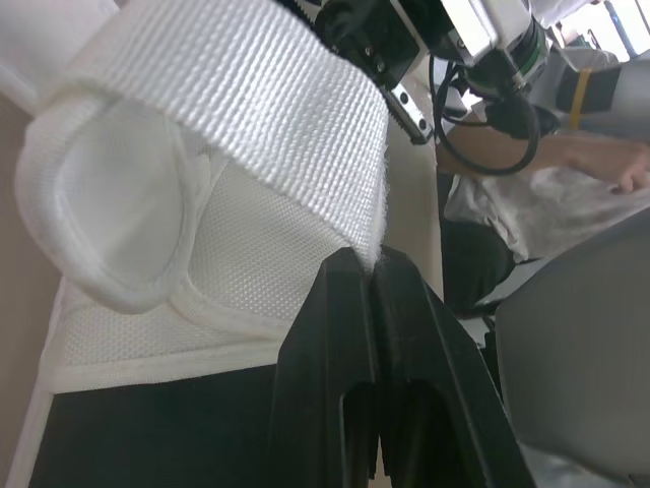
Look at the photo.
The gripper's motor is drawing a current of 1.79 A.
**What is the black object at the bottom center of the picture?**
It is a robot gripper with its two black jaws closed together.

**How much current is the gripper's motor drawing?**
1.79 A

**What distance is there between the spot at pixel (280, 26) and the point at (233, 112)? (in cm) Digits only.**
2.2

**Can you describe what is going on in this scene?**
A black gripper is pinching the edge of a white mesh fabric item with smooth trimmed edges. Behind it are grey and black robot parts with a looping cable, and a person's arm is visible at the right.

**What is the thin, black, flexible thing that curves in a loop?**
A black cable

